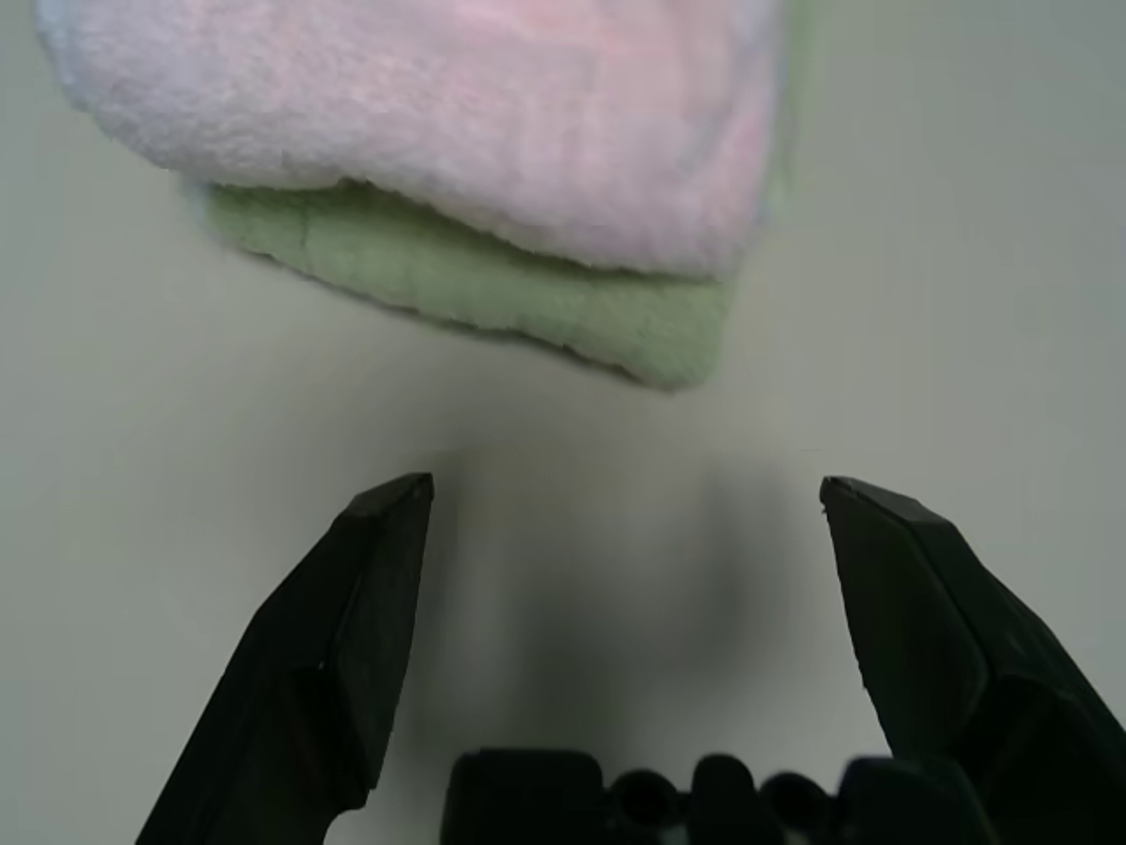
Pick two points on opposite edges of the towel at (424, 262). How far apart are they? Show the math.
Actual span ≈ 12.6 cm
Edges: (205, 204), (719, 342)
Apparent span = √((719 - 205)² + (342 - 204)²) = 532 px
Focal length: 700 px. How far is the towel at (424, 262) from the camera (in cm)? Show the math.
Distance from the camera = focal length · actual span / apparent span = 700 · 12.6 / 532 = 16.6 cm
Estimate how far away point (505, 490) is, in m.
0.177
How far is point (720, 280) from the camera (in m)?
0.164
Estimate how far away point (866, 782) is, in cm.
6.2
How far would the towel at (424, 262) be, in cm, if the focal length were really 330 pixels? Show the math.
Distance from the camera = focal length · actual span / apparent span = 330 · 12.6 / 532 = 7.8 cm
